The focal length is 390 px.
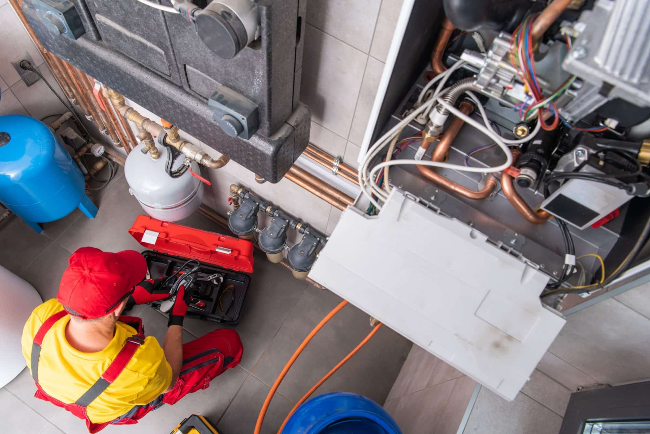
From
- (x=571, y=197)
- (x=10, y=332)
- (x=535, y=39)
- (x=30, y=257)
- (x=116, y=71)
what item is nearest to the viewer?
(x=535, y=39)

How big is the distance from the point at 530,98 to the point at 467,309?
14.7 inches

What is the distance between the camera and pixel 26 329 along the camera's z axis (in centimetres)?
124

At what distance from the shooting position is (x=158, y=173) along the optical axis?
1.46 meters

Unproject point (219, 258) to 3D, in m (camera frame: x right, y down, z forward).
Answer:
(-0.45, 0.18, 1.66)

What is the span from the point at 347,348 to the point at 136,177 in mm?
1158

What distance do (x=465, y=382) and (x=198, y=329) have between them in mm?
1213

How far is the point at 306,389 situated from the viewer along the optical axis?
1.72 m

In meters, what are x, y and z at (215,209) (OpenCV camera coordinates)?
(-0.55, -0.04, 1.97)

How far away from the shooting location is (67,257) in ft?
6.21

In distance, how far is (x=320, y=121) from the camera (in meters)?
1.05

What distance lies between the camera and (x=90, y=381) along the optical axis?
1.15 metres

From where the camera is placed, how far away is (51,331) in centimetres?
118

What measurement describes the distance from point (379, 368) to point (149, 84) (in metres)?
1.47

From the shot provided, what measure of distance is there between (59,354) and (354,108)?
1101 millimetres

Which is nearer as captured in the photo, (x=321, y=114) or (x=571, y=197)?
(x=571, y=197)

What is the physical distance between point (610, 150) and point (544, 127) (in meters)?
0.11

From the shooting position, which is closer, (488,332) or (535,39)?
(535,39)

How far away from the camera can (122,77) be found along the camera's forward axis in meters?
0.94

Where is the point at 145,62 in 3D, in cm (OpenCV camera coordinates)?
(-41, -35, 89)

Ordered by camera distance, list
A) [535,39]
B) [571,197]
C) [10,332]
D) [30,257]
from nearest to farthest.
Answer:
[535,39]
[571,197]
[10,332]
[30,257]

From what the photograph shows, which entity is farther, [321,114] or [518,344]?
[321,114]

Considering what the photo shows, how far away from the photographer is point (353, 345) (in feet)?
5.97
